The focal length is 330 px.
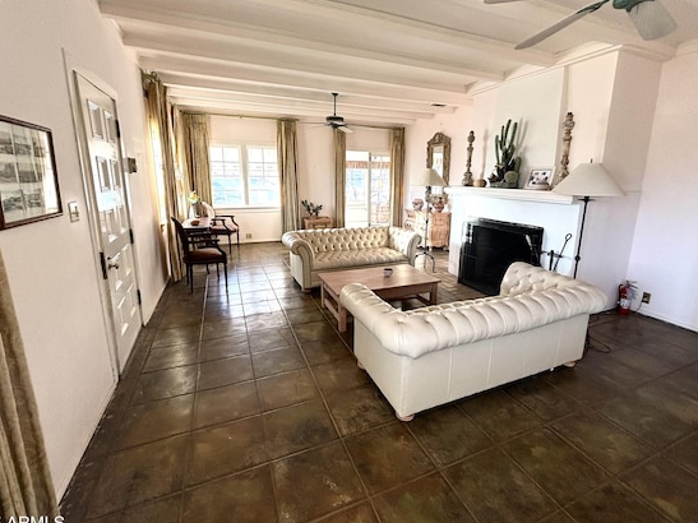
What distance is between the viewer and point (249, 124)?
24.4 ft

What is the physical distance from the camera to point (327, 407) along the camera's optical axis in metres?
2.41

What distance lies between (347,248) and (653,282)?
12.8 feet

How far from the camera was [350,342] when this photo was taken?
10.8 ft

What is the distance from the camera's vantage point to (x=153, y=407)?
2453 mm

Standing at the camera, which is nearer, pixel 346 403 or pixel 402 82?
pixel 346 403

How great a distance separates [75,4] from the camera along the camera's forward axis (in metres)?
2.26

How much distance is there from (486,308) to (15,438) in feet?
7.45

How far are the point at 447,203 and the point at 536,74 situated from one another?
3292 millimetres

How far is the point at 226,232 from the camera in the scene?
19.5 feet

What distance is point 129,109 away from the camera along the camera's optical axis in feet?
11.9

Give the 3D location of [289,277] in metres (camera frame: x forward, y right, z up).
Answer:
(5.26, -0.91, -0.23)

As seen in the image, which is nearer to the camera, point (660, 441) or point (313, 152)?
point (660, 441)

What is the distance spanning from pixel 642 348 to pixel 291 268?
169 inches

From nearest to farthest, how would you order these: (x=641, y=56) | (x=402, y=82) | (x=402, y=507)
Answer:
1. (x=402, y=507)
2. (x=641, y=56)
3. (x=402, y=82)

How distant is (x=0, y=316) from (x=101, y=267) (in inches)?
61.9

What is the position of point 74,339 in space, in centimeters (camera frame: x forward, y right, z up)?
(208, -159, -45)

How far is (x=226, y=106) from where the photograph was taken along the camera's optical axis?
255 inches

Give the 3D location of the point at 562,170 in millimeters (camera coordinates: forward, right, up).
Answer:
(3568, 2432, 1042)

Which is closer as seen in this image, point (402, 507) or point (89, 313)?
point (402, 507)

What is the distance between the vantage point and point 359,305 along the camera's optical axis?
2.41 metres

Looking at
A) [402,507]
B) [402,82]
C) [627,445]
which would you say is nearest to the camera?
[402,507]

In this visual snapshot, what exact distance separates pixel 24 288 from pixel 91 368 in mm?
911
